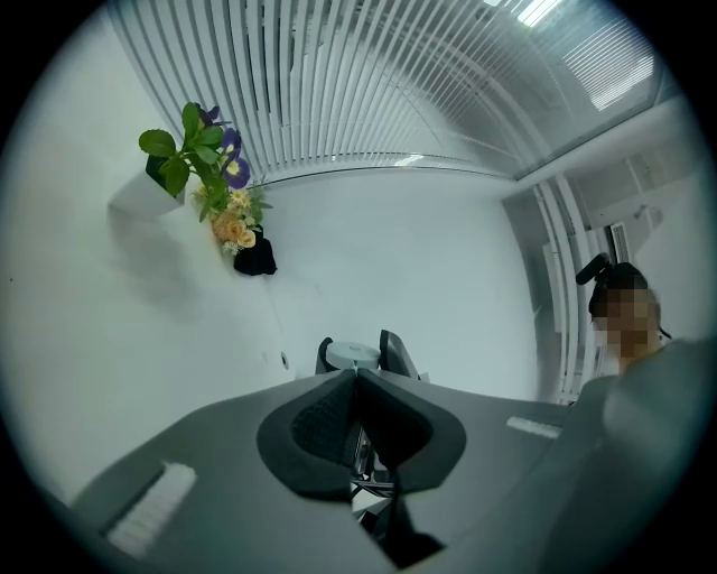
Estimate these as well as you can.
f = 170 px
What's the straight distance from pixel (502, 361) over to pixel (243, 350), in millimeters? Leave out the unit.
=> 1526
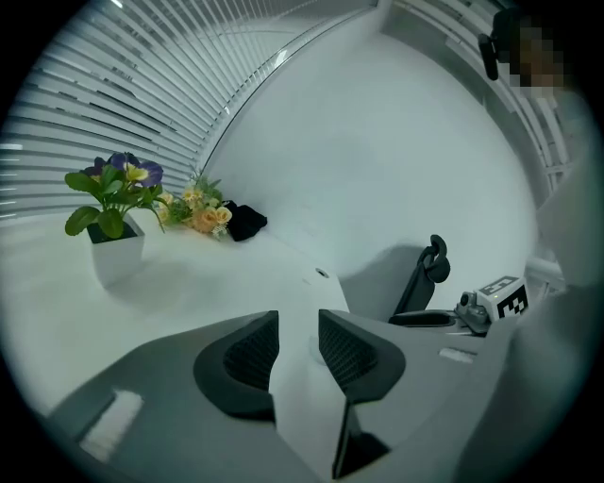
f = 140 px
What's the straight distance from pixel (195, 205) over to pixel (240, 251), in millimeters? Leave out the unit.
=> 163
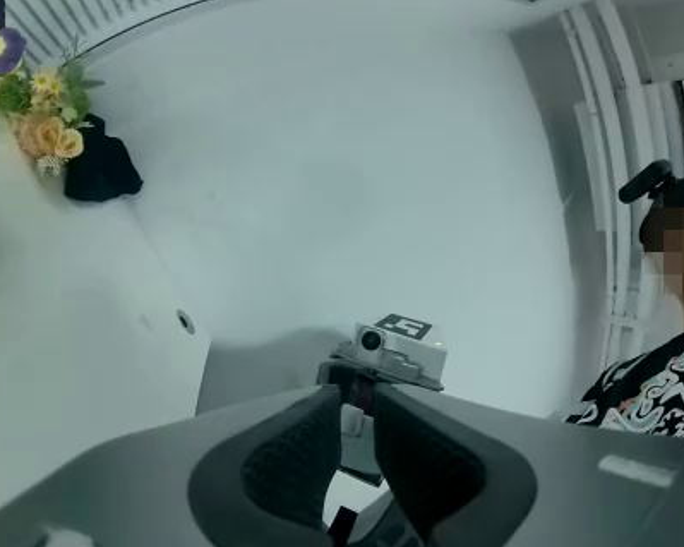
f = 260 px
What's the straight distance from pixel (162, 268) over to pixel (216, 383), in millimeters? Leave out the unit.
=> 364
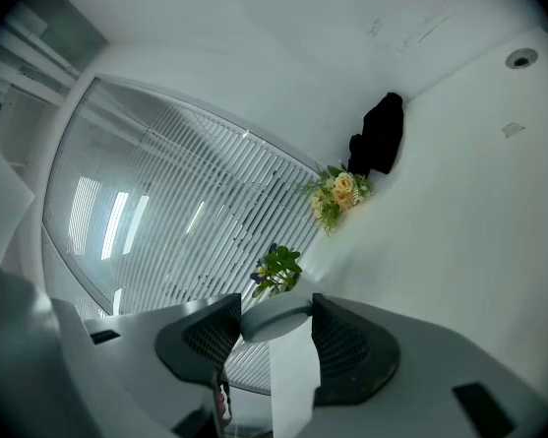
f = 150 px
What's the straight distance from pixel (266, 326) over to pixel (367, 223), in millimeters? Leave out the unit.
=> 274
